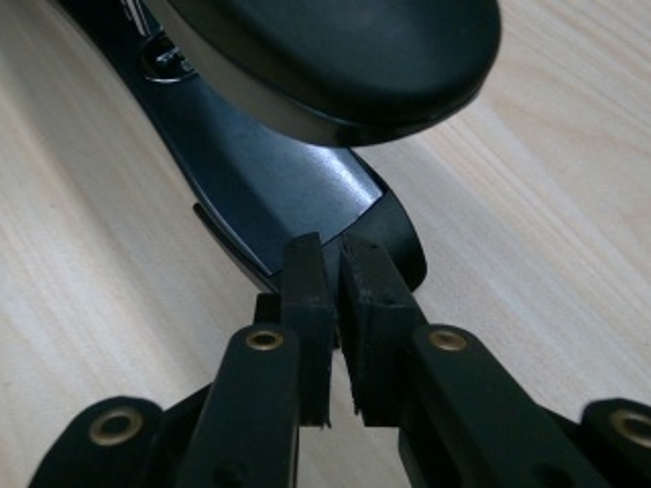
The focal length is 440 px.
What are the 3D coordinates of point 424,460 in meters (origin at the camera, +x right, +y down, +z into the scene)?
(0.014, 0.030, 0.063)

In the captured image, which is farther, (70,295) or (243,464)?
(70,295)

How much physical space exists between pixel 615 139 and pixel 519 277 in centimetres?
6.5

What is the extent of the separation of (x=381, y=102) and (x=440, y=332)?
0.036 metres

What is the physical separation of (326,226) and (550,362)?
75 mm

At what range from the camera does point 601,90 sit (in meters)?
0.168

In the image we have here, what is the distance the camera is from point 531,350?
0.435ft

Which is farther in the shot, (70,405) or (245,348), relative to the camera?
(70,405)

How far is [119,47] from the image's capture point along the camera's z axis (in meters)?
0.144

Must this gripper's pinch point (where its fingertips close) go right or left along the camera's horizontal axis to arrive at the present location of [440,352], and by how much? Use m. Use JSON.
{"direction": "right", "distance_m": 0.017}

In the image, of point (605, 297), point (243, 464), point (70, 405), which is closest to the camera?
point (243, 464)

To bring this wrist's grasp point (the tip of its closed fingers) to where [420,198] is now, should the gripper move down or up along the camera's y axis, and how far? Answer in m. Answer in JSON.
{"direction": "up", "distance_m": 0.021}

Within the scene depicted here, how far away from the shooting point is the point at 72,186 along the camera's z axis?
14.3 cm

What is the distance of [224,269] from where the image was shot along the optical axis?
0.136m

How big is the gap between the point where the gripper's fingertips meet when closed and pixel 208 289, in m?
0.042

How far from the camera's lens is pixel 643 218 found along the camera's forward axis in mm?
150

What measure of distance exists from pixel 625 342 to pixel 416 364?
10.2cm

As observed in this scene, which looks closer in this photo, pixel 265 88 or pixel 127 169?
pixel 265 88

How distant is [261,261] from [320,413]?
2.11 inches

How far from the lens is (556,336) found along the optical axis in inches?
5.30

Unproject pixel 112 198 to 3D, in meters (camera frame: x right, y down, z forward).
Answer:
(-0.071, -0.015, 0.142)

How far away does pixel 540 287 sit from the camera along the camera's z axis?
140 mm

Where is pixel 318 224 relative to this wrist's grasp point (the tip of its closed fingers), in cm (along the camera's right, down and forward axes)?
(-0.2, -1.2, 1.1)

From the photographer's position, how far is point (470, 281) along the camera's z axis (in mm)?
139

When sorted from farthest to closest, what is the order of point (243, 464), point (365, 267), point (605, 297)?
1. point (605, 297)
2. point (365, 267)
3. point (243, 464)

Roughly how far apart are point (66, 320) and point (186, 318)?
0.120 feet

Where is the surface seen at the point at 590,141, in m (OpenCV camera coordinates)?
(0.091, -0.036, 0.160)
